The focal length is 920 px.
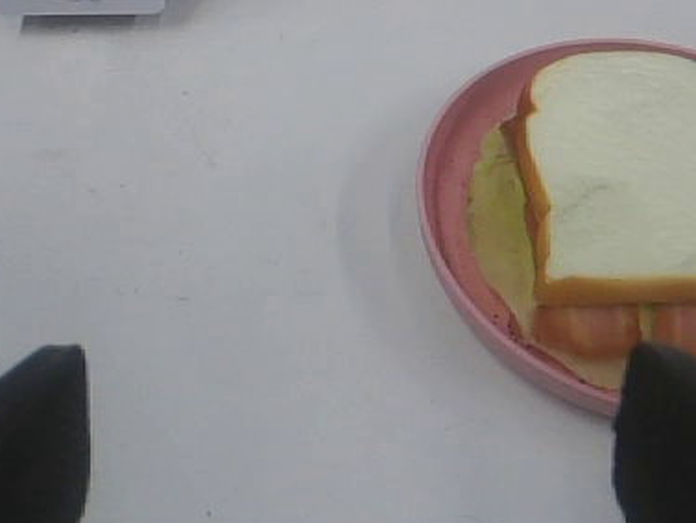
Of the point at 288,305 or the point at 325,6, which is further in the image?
the point at 325,6

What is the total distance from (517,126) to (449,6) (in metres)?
0.150

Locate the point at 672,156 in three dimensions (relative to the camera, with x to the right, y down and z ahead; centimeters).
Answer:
(14.1, -4.6, 39.8)

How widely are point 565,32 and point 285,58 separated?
16.3 centimetres

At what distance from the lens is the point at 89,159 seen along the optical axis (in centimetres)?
47.3

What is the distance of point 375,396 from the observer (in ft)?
1.300

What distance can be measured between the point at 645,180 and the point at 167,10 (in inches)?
11.72

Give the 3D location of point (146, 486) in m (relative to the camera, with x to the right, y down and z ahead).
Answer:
(-0.079, 0.088, 0.376)

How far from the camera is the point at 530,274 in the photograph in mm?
393

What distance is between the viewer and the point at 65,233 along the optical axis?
17.55 inches

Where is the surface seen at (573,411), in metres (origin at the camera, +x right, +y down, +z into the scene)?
(0.094, 0.062, 0.392)

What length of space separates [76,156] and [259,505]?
0.686 ft

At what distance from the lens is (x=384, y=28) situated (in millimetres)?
527

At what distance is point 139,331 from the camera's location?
1.364 ft

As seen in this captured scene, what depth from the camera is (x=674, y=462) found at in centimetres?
10.6

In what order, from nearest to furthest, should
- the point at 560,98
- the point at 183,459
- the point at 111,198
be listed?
the point at 183,459 → the point at 560,98 → the point at 111,198

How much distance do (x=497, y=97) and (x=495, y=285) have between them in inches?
4.22

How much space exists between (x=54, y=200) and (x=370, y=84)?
0.176 meters

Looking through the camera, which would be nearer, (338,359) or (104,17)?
(338,359)

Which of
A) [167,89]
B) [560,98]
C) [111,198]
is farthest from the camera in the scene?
[167,89]

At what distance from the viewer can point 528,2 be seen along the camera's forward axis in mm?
540

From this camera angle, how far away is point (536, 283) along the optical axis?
37.9 centimetres

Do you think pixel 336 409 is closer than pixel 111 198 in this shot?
Yes
